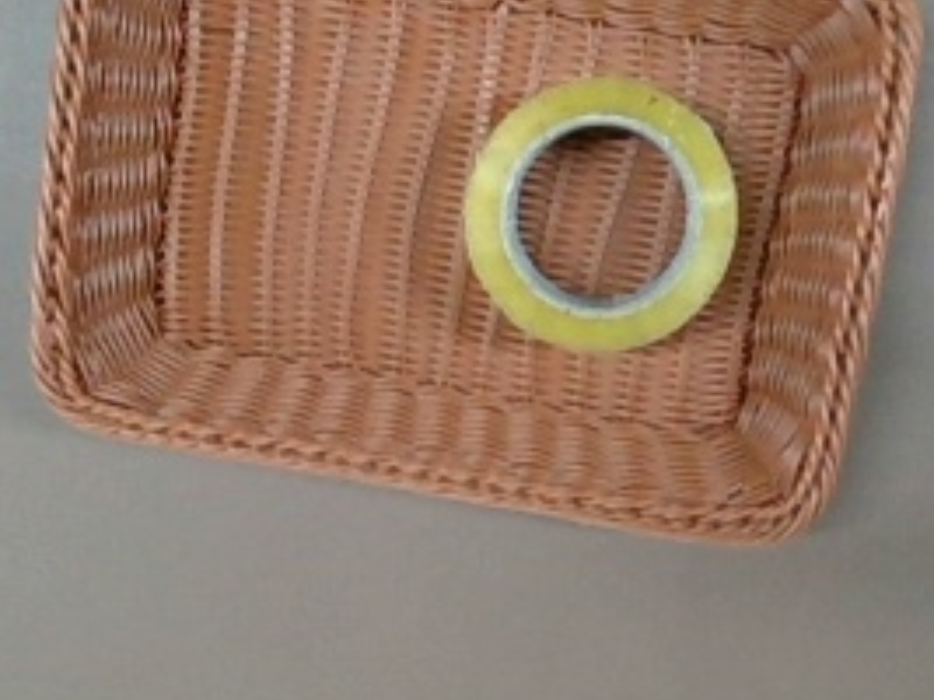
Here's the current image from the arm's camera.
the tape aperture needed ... 11.2 centimetres
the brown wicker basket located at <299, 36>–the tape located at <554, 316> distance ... 17.0 centimetres
